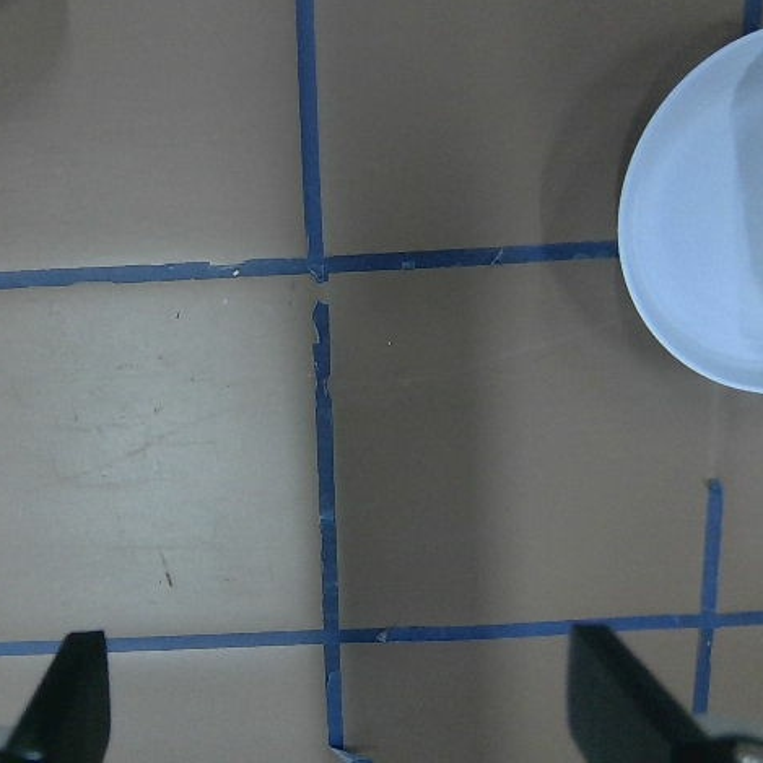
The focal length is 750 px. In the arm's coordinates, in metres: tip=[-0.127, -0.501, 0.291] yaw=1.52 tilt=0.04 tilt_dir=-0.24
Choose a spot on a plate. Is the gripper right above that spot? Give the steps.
Plate: pixel (703, 205)
Spot straight below the gripper: (300, 392)
Offset right in the picture ≈ 0.231 m
Offset up in the picture ≈ 0.106 m
Picture right, in the arm's axes = (cos(yaw), sin(yaw)) = (cos(1.52), sin(1.52)) = (0.051, 0.999)
Picture up, in the arm's axes = (-sin(yaw), cos(yaw)) = (-0.999, 0.051)
Move = offset right · picture right + offset up · picture up = 0.231 · (0.051, 0.999) + 0.106 · (-0.999, 0.051) = (-0.094, 0.236) m
Goal = tip + move = (-0.127, -0.501) + (-0.094, 0.236) = (-0.221, -0.265) m
Length of the move = √((-0.094)² + 0.236²) = 0.254 m
Lined up (within 0.02 m)? 0.254 ≥ 0.02, so no
